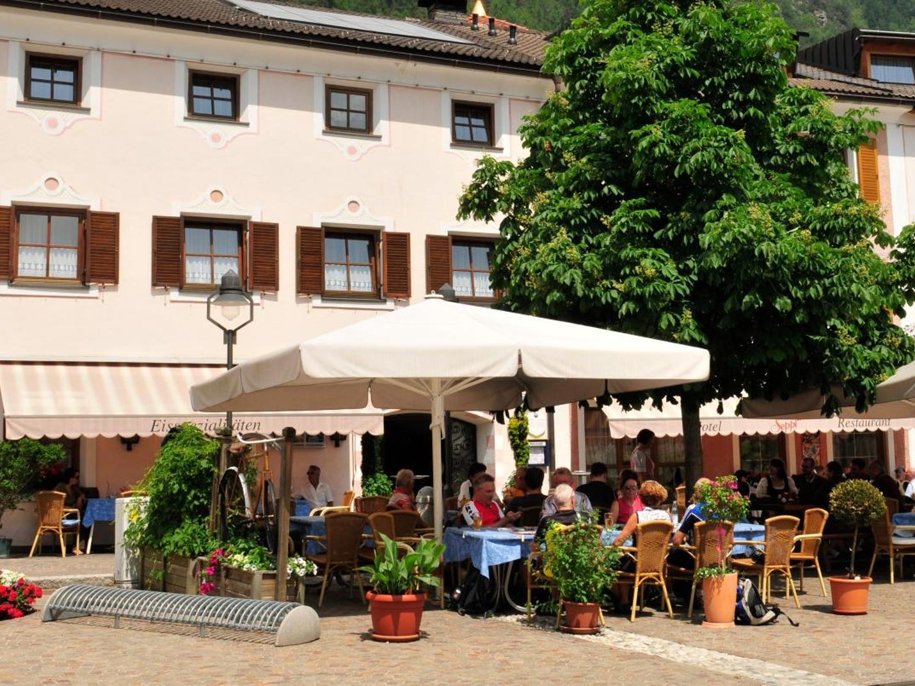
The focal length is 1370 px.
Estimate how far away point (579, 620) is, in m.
10.234
